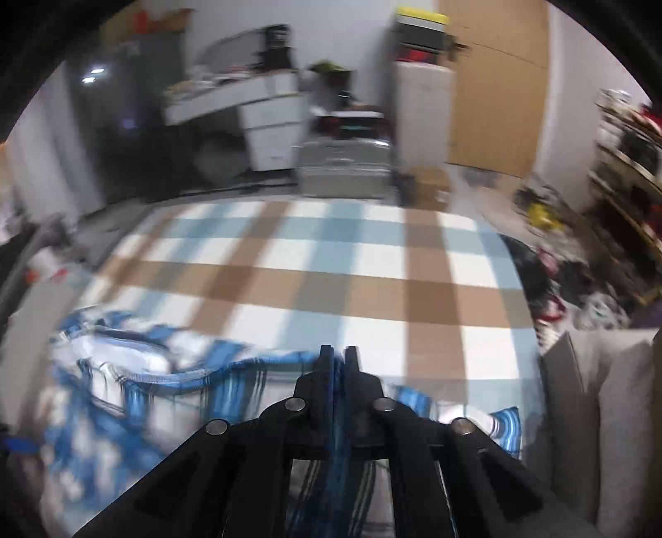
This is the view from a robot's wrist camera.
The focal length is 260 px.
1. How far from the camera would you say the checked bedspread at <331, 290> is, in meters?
~0.277 m.
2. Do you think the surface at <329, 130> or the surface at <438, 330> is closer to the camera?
The surface at <438, 330>.
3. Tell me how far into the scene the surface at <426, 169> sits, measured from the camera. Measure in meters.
~1.137 m.
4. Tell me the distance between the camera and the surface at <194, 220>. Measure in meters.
~0.421 m.
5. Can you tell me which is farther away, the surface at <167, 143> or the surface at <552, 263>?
The surface at <167, 143>.
